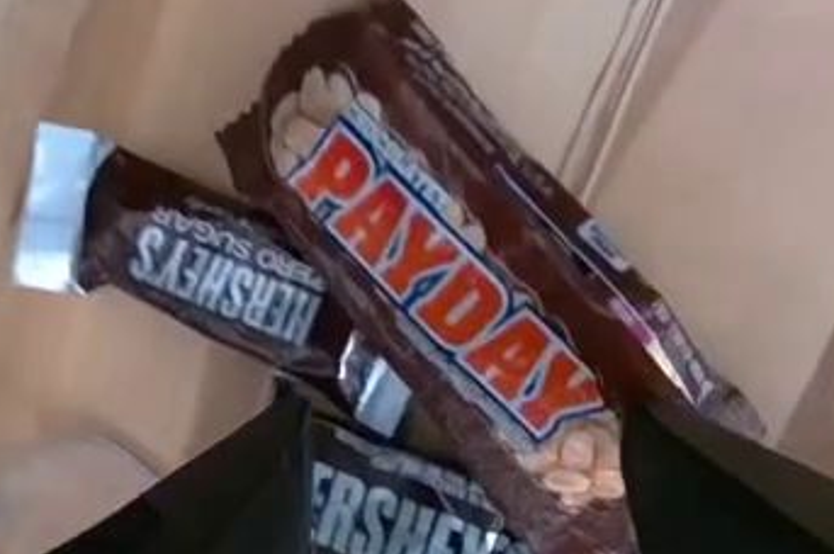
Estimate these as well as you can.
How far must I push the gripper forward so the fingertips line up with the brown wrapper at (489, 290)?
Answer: 2.0 centimetres more.
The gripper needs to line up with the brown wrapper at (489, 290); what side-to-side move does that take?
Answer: 0.3 centimetres to the right, more or less.
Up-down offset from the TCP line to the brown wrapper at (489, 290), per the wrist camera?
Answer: Move 1.3 centimetres up.
